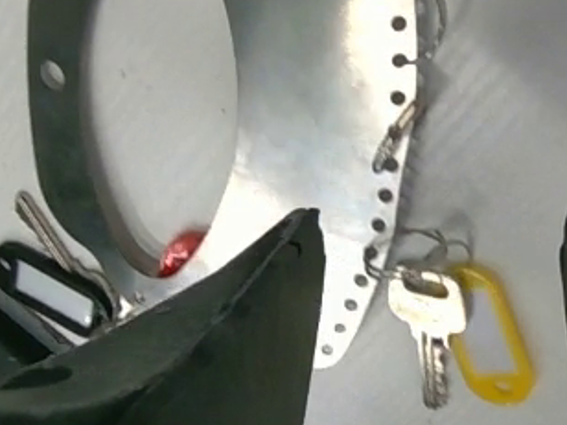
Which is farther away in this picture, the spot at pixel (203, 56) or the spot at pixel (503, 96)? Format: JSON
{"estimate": "spot at pixel (203, 56)"}
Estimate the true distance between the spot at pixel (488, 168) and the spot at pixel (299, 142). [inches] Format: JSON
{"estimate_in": 2.2}
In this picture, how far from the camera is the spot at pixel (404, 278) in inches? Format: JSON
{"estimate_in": 9.5}
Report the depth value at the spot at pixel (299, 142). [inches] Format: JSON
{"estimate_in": 9.2}
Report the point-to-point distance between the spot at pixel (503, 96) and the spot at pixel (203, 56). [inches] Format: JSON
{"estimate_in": 3.4}
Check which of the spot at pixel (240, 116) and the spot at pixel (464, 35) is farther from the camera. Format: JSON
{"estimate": "spot at pixel (240, 116)"}
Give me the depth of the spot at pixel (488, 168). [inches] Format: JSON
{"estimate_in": 8.5}
